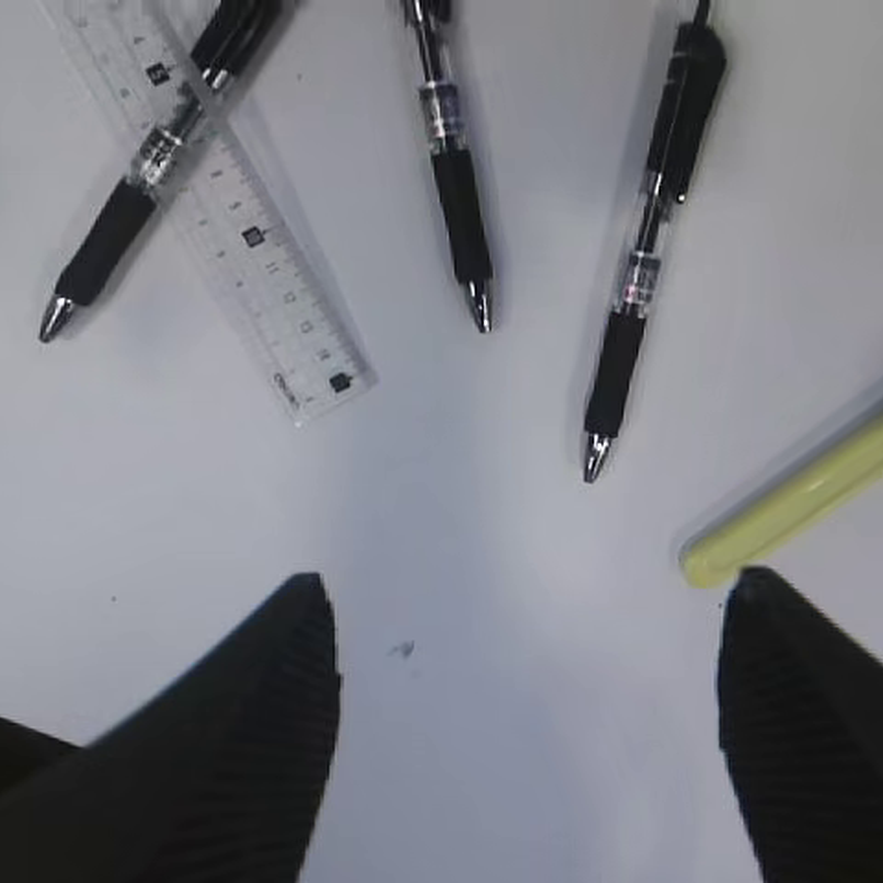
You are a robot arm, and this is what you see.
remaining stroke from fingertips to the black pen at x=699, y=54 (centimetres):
18.1
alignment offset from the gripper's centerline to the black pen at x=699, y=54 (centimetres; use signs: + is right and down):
(5.4, -5.7)
